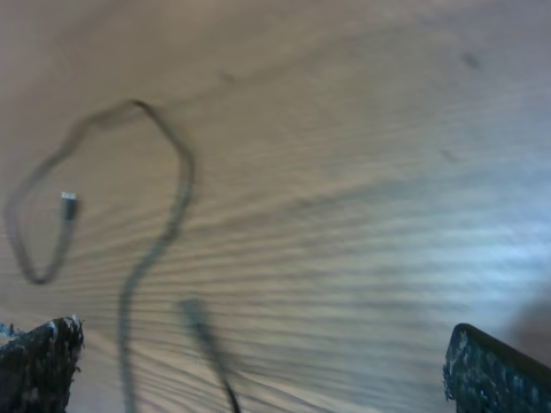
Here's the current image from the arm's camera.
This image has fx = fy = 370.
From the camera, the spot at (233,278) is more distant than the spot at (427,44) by 4.9 centimeters.
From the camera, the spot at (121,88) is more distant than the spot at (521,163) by 22.7 centimeters.
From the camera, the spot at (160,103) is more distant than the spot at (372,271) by 14.7 centimeters.
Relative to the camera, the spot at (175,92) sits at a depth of 33.9 centimeters.
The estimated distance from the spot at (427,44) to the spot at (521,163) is 8.5 centimeters.
